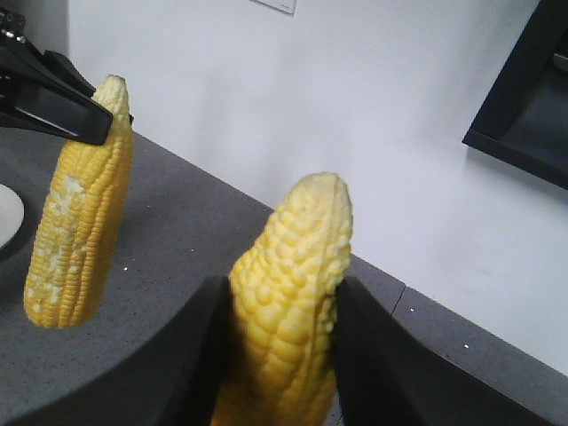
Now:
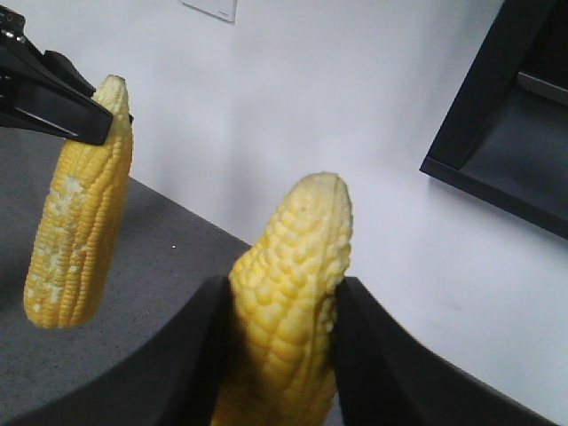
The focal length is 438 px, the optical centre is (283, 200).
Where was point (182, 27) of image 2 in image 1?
[244, 17]
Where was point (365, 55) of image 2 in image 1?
[413, 42]
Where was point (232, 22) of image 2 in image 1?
[292, 14]
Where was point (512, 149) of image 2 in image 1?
[545, 122]
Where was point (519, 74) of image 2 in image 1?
[555, 55]
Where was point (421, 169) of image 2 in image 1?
[463, 141]
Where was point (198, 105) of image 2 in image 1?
[253, 88]
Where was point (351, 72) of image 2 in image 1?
[399, 57]
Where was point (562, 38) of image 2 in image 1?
out of view
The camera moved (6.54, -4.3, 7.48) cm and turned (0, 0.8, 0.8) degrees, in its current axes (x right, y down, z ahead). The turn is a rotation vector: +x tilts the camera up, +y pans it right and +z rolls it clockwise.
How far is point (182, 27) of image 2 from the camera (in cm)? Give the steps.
Match in image 1: (244, 17)
Lens distortion: small
Corrected for the turn = (244, 17) rotated by (0, -0.8, -0.8) degrees = (235, 17)
Disparity in x = 235 − 182 = 53 px
Pixels from centre = 235 − 283 = -48 px
Depth = (focal length × move right − pixels from centre × move ahead) ÷ disparity = (438 × 6.54 − (-48) × 7.48) ÷ 53 = (2864.52 − (-359.04)) ÷ 53 = 3223.56 ÷ 53 = 60.8 cm
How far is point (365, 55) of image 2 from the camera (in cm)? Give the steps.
Match in image 1: (413, 42)
Lens distortion: small
Corrected for the turn = (413, 42) rotated by (0, -0.8, -0.8) degrees = (404, 41)
Disparity in x = 404 − 365 = 39 px
Pixels from centre = 404 − 283 = 121 px
Depth = (focal length × move right − pixels from centre × move ahead) ÷ disparity = (438 × 6.54 − 121 × 7.48) ÷ 39 = (2864.52 − 905.08) ÷ 39 = 1959.44 ÷ 39 = 50.2 cm
